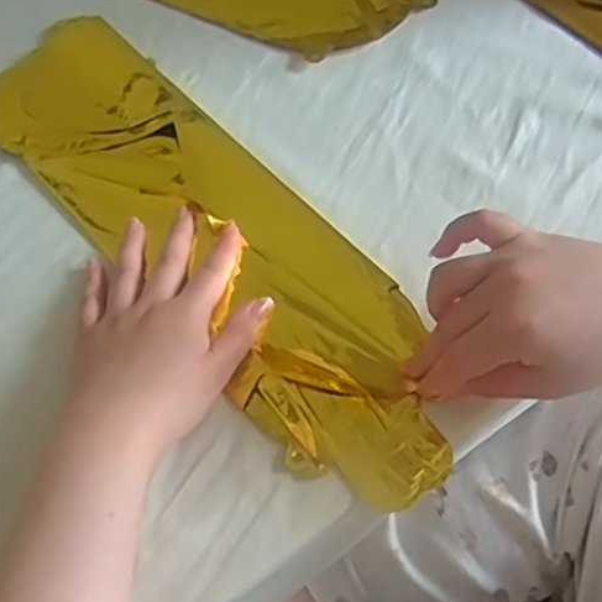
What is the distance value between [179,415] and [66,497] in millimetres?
71

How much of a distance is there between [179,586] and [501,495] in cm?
29.5

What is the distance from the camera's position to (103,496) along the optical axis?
1.120ft

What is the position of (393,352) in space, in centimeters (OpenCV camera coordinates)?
(5.5, 3.1, 42.5)

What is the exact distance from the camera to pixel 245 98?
1.725 feet

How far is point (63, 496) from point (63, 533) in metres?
0.017

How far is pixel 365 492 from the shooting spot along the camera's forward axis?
385 millimetres

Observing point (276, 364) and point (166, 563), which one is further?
point (276, 364)

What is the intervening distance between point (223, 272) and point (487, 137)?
213mm

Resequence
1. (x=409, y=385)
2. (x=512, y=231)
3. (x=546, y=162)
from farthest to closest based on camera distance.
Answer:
(x=546, y=162), (x=409, y=385), (x=512, y=231)

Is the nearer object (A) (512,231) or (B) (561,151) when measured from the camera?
(A) (512,231)

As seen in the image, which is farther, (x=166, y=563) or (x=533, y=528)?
(x=533, y=528)

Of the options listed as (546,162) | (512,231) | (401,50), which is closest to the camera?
(512,231)

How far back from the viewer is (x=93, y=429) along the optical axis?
358 mm

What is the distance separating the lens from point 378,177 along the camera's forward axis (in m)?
0.493

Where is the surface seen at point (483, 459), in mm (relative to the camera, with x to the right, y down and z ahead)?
(151, 130, 586)

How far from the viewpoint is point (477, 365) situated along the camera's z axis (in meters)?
0.366

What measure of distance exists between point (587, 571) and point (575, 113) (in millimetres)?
350

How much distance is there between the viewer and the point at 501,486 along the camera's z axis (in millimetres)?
567

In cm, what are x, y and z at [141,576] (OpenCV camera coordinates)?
(-8.4, 14.4, 37.2)

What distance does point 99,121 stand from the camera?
521mm

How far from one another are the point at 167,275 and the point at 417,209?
0.562 feet

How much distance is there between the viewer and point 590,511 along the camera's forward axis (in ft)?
1.799
